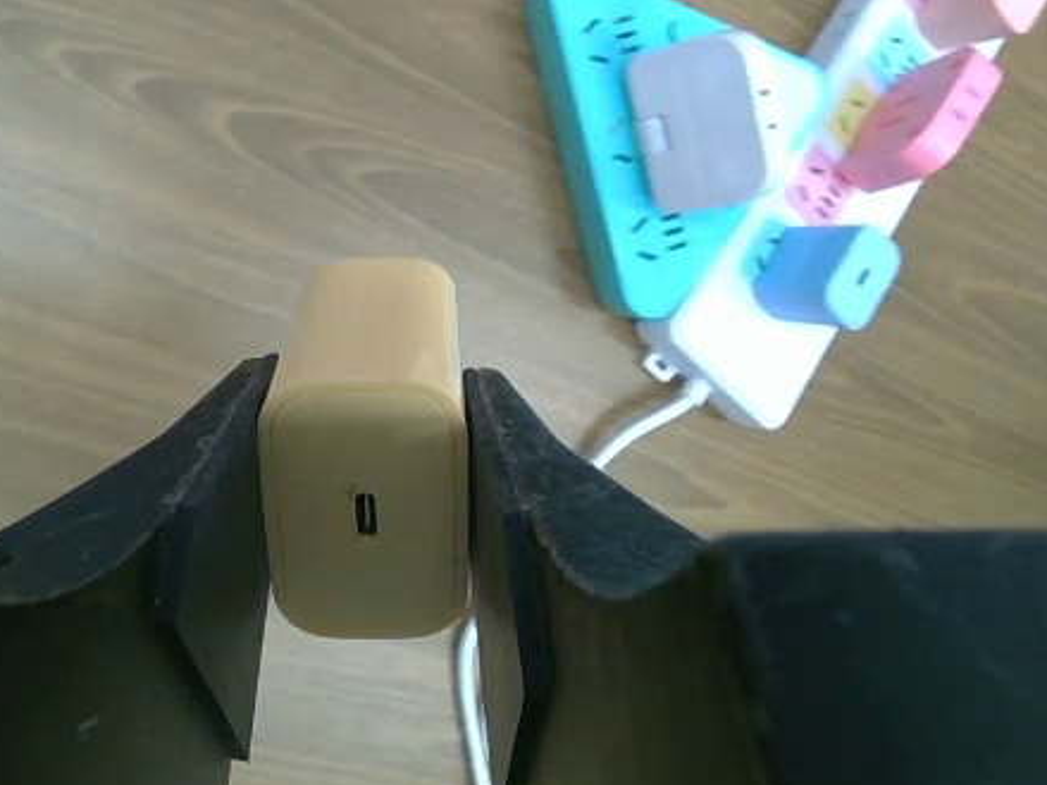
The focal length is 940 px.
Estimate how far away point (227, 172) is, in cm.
35.5
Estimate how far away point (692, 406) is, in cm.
43.8
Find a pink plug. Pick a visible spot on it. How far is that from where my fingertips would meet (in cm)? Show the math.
Where the fingertips would meet: at (373, 380), depth ≈ 14.9 cm
Pink plug: at (914, 132), depth ≈ 38.5 cm
Ahead = object depth − fingertip depth = 38.5 − 14.9 = 23.6 cm
Right of the fingertips ≈ 21.5 cm
Down from the fingertips ≈ -7.7 cm
Distance = √(ahead² + right² + down²) = √(23.6² + 21.5² + (-7.7)²) = 32.8 cm
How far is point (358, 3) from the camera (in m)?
0.374
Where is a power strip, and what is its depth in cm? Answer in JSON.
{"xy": [702, 323], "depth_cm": 40.2}
